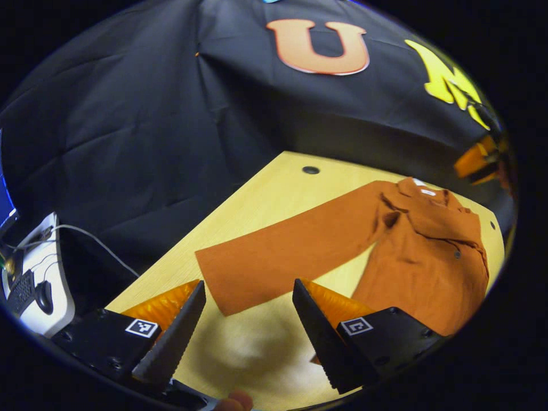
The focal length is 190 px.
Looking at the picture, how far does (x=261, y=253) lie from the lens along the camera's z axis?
0.27 metres

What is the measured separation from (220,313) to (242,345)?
0.183ft

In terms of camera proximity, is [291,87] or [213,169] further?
[213,169]

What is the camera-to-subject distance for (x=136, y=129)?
0.38 meters

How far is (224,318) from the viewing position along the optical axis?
0.17 m

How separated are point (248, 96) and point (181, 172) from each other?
0.36m

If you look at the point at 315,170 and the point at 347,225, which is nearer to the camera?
the point at 347,225

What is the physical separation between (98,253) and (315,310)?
31.35 inches

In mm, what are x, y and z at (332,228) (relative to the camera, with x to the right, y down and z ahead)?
(103, 44, 307)

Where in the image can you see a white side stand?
(44,273)

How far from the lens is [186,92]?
0.40m

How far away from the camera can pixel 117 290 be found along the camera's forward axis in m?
0.55

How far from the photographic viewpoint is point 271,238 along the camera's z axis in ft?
0.95

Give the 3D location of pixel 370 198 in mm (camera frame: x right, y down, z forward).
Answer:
(226, -19, 386)

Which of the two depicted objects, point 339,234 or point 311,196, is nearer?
point 339,234

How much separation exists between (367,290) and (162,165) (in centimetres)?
62.3

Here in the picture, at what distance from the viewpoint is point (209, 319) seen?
0.17 m

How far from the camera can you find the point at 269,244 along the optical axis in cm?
28.1
